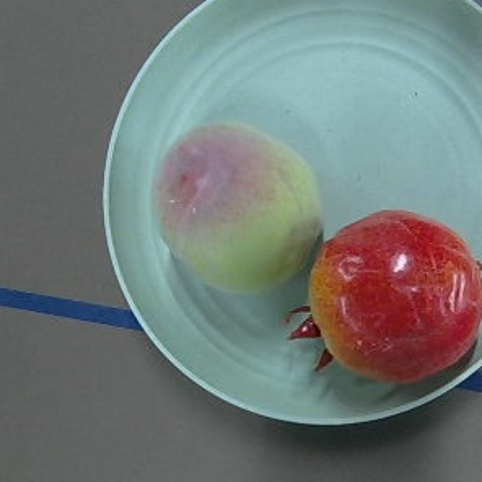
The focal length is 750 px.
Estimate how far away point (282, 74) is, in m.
0.394
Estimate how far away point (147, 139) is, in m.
0.395
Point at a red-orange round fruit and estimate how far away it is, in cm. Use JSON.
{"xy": [398, 293], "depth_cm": 31.3}
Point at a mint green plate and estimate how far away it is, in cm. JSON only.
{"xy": [385, 98], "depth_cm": 38.7}
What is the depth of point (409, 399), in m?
0.362
